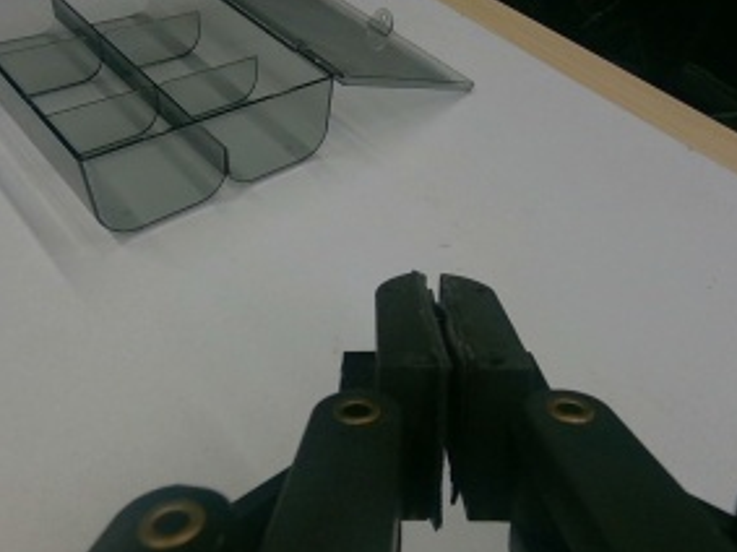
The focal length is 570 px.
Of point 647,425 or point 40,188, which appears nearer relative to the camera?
point 647,425

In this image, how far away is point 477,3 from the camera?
495mm

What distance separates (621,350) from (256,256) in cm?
16.0

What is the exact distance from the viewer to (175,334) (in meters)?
0.215

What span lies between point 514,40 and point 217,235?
1.067ft

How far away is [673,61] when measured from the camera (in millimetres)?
1431

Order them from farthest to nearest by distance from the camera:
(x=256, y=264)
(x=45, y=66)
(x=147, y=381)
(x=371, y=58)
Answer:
1. (x=371, y=58)
2. (x=45, y=66)
3. (x=256, y=264)
4. (x=147, y=381)

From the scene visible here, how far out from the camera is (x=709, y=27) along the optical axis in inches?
51.63

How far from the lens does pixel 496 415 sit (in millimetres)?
77

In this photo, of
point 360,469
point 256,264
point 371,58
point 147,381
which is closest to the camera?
point 360,469

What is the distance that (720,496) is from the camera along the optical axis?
0.644 ft

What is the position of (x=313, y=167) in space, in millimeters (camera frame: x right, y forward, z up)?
(-28, 291, 55)

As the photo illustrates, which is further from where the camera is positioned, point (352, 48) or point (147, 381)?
point (352, 48)

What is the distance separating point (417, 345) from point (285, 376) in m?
0.134

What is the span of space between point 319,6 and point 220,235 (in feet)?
0.794

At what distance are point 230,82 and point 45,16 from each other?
12.7 centimetres

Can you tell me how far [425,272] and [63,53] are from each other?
0.221m

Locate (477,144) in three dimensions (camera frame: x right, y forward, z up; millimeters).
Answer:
(63, 325, 75)

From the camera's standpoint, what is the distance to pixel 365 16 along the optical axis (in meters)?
0.411

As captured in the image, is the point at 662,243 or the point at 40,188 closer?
the point at 40,188

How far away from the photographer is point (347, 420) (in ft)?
0.231

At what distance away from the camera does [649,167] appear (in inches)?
13.01

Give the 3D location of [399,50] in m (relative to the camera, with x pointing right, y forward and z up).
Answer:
(0.021, 0.385, 0.152)
